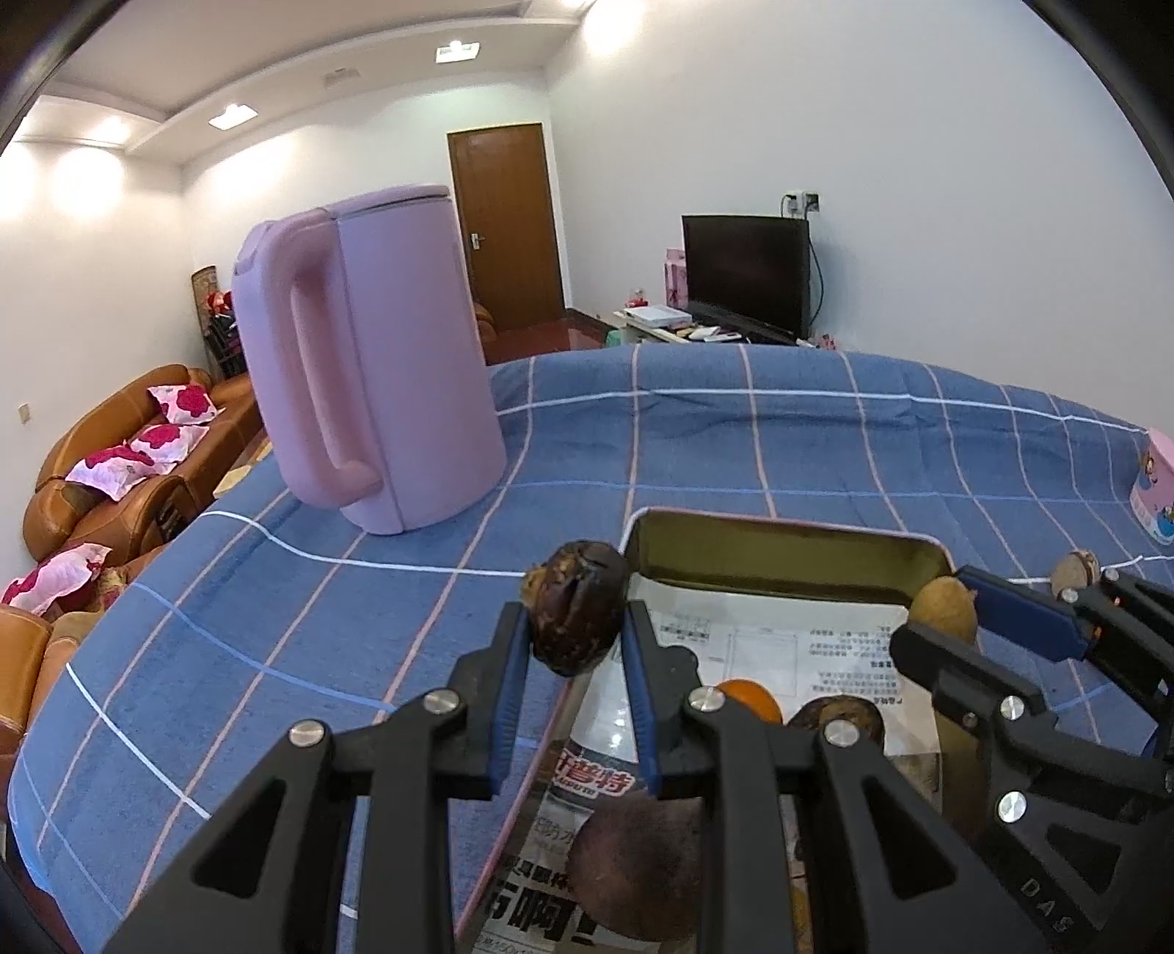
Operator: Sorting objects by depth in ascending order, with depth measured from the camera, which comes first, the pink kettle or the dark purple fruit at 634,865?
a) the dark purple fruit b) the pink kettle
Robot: a) the dark purple fruit
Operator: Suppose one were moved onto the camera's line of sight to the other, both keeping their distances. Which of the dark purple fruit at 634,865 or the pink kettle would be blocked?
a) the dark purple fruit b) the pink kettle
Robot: b) the pink kettle
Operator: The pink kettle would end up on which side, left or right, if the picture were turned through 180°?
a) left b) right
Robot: b) right
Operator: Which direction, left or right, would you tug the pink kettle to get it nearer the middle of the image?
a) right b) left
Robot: a) right
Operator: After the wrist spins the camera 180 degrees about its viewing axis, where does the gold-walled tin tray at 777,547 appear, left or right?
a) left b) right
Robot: a) left
